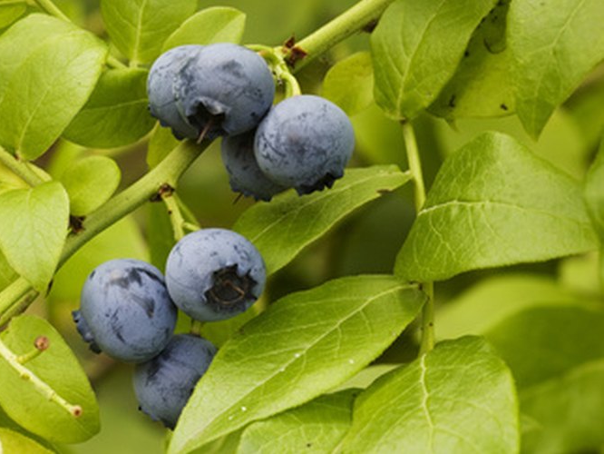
[request] Checking: how far is the green stem at (418, 204) from my camera right now?
[reply] roughly 210 millimeters
[request] Checking: how far is the blueberry at (126, 310) from my camera right now?
[reply] roughly 195 millimeters
[request] Checking: how far is the berry cluster at (249, 120) from my camera right now?
[reply] roughly 195 millimeters
[request] Checking: how far is the green leaf at (494, 212) from my camera right now?
[reply] roughly 189 millimeters
[request] Checking: how far is the surface at (204, 73) from my camera right now?
[reply] roughly 192 millimeters
[request] Checking: how far is the surface at (16, 214) from my camera right now?
[reply] roughly 192 millimeters
